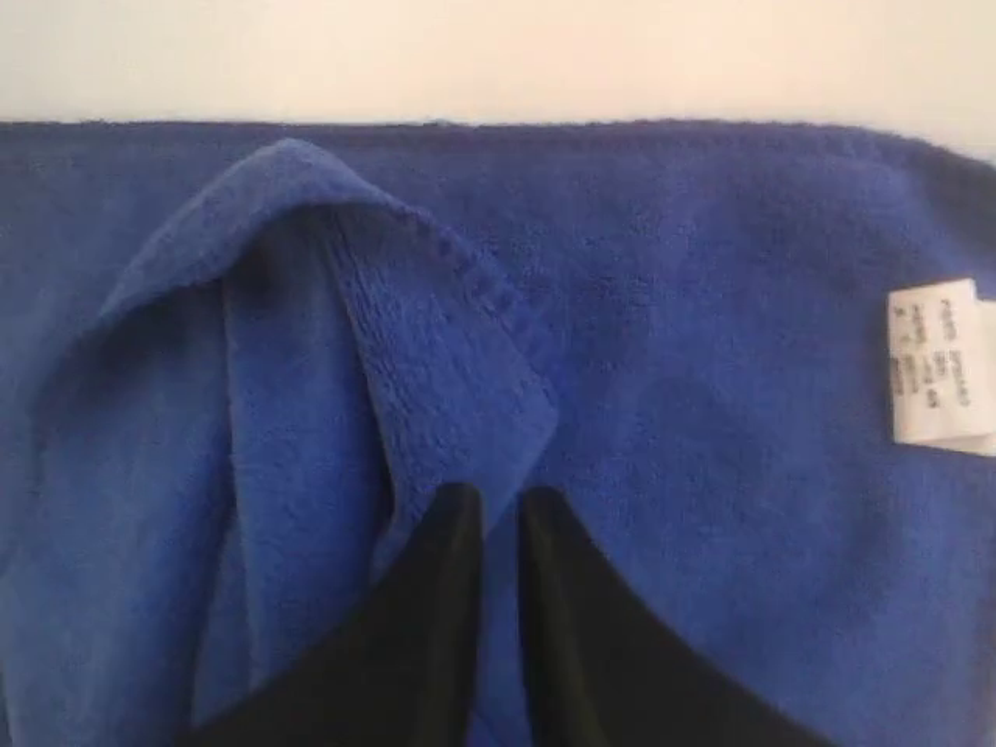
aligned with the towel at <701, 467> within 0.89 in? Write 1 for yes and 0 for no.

0

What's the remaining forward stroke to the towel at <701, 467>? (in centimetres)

around 2.0 cm

